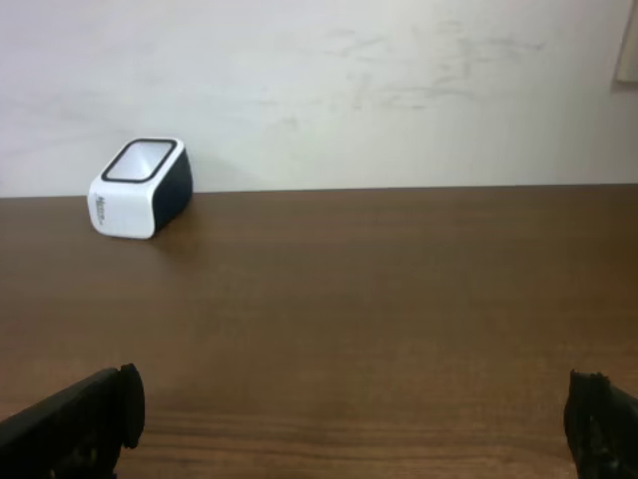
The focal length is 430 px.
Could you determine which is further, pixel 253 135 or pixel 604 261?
pixel 253 135

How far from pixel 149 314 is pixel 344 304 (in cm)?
18.0

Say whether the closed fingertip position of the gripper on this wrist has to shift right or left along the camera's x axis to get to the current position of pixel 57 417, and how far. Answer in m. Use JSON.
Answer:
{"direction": "left", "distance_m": 0.049}

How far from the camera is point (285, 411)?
0.298 metres

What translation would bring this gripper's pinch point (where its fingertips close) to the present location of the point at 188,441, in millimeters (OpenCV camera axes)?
(-89, 96, 188)

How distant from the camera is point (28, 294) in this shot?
0.444m

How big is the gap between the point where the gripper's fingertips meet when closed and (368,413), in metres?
0.216

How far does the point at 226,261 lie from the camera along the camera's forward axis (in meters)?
0.476

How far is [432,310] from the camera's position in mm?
380

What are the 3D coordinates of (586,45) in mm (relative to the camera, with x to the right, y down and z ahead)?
(335, -242, 517)

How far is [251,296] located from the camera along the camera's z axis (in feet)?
1.371

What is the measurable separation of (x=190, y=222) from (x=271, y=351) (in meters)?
0.272

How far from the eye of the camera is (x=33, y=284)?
46.0 centimetres

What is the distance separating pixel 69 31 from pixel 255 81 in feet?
0.788

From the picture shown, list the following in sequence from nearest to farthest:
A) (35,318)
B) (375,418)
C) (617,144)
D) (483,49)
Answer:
(375,418)
(35,318)
(483,49)
(617,144)

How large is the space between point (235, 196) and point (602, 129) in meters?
0.518

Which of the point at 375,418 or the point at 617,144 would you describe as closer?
the point at 375,418

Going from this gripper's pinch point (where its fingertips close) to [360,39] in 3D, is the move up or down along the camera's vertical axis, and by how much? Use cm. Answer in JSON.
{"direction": "up", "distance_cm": 28.4}

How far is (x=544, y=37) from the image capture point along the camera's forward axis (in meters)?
0.516

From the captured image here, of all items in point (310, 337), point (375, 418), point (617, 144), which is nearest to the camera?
point (375, 418)

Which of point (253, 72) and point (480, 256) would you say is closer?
point (480, 256)

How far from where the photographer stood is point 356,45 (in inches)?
21.22

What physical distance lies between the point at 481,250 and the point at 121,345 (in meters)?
0.364

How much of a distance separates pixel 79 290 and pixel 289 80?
35.1 cm

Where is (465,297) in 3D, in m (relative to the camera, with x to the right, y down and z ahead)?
(0.137, 0.054, 0.394)

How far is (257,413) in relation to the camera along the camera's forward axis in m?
0.298

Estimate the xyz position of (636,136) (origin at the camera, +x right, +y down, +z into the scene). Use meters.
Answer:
(0.436, -0.142, 0.565)
